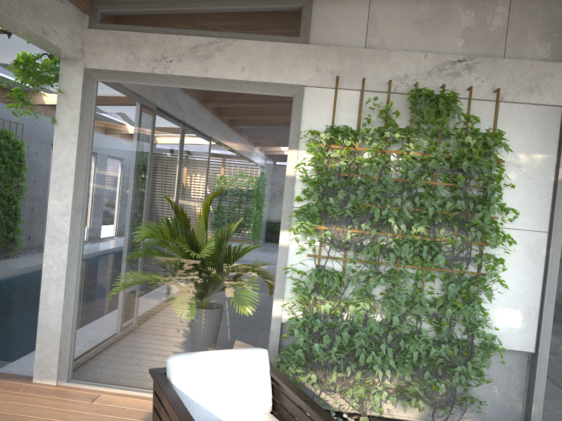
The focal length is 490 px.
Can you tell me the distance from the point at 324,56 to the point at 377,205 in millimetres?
1245

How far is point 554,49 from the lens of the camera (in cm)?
371

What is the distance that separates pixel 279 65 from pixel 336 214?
4.16ft

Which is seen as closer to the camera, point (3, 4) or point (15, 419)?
point (3, 4)

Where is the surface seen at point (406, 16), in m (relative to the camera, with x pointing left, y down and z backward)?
(-0.98, -1.52, -3.80)

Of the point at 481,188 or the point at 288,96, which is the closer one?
the point at 481,188

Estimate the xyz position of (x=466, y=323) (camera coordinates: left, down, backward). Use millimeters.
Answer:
(-1376, 835, -3604)

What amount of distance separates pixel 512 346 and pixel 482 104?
6.22 ft

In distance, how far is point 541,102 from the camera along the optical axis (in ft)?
12.1

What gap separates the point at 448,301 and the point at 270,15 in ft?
8.54

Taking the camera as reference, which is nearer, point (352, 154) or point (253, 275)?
point (352, 154)

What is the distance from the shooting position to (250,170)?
13.0 ft

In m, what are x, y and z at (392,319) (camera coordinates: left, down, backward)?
(-0.83, 0.82, -3.63)

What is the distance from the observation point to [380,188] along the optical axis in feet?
12.1

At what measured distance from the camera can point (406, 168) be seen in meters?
3.57

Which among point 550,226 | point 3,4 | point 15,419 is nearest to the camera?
point 3,4

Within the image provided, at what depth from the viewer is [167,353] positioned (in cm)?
404

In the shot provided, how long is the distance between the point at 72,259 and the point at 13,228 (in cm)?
680

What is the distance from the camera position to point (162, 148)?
4.01 m

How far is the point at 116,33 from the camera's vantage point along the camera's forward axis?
3.97 metres

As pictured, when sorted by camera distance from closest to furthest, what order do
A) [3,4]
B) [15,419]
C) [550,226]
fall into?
[3,4], [15,419], [550,226]

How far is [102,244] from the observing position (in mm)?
4069

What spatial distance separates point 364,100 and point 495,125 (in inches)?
39.3
